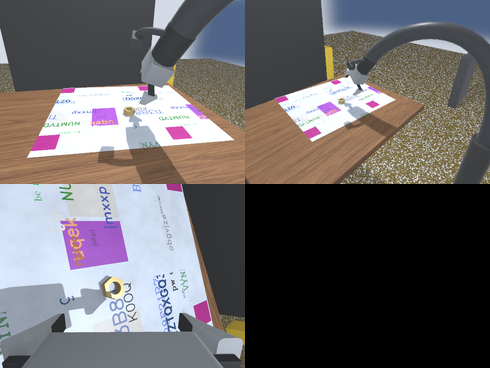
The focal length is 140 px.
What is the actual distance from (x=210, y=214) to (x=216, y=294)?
12.89 inches

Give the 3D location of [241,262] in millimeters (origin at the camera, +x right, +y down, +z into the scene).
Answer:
(422, -47, 495)

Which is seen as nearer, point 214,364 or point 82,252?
point 214,364

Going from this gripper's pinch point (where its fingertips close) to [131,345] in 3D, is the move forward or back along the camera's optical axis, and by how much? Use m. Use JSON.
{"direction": "back", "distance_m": 0.069}

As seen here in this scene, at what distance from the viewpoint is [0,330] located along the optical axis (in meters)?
0.164

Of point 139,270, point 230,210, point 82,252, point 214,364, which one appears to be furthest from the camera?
point 230,210

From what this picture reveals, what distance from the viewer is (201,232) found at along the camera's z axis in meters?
0.582

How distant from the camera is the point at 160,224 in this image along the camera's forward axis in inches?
11.94

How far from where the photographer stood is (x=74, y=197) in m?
0.223

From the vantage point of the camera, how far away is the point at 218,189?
49.0cm

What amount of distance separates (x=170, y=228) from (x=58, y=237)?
0.770ft

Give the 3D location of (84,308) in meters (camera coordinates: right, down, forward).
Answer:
(-0.057, 0.049, 0.211)

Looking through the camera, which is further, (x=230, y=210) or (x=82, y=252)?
(x=230, y=210)

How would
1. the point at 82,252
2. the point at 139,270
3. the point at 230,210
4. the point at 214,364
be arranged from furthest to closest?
1. the point at 230,210
2. the point at 139,270
3. the point at 82,252
4. the point at 214,364

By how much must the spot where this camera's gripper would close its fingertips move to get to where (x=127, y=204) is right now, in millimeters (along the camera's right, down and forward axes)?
(10, -178, 142)

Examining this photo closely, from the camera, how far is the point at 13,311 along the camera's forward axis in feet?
0.563

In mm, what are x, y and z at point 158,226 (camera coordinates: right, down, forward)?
(77, -106, 300)

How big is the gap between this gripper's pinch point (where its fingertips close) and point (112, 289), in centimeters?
11.1

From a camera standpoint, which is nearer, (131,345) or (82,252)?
(131,345)

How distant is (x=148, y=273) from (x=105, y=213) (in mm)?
135

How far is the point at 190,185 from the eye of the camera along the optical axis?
56.4cm

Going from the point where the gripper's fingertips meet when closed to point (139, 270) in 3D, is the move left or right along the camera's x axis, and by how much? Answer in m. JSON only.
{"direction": "right", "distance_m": 0.032}

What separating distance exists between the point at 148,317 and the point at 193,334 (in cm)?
20.4

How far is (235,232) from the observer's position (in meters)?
0.485

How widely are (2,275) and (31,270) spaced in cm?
3.2

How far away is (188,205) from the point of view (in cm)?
59.5

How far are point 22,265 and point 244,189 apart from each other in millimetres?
624
